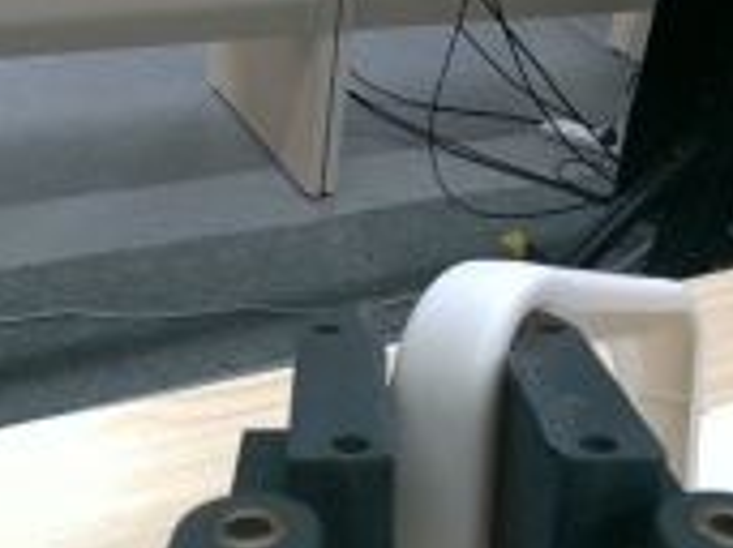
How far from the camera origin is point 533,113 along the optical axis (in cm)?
216.8

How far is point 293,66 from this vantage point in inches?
69.16

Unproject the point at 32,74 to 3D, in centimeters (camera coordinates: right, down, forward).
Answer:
(-78.1, -46.4, 217.9)

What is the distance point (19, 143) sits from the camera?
74.71 inches

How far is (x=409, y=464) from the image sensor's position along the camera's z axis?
91 mm

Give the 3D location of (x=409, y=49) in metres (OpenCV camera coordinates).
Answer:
(0.092, -0.487, 2.045)

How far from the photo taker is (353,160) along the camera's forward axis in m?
1.959

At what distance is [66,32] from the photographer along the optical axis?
1461mm

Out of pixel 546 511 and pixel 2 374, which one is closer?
pixel 546 511

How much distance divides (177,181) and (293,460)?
5.890 feet

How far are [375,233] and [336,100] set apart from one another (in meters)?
0.253

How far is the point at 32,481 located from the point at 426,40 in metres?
1.821

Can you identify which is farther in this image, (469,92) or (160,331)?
(469,92)

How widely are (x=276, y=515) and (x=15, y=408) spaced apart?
1319 millimetres

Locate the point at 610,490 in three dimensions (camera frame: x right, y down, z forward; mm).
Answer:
(19, 17, 72)

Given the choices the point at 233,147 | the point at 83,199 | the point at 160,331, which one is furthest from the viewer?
the point at 233,147

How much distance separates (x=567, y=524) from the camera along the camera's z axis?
73 millimetres

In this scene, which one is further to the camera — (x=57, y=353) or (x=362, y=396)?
(x=57, y=353)

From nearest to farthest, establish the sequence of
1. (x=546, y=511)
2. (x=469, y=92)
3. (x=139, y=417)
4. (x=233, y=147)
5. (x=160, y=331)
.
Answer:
1. (x=546, y=511)
2. (x=139, y=417)
3. (x=160, y=331)
4. (x=233, y=147)
5. (x=469, y=92)

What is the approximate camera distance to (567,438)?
76 mm

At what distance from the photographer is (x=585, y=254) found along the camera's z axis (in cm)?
151.6

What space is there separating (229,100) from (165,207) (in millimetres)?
447

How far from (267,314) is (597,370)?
1.434 meters
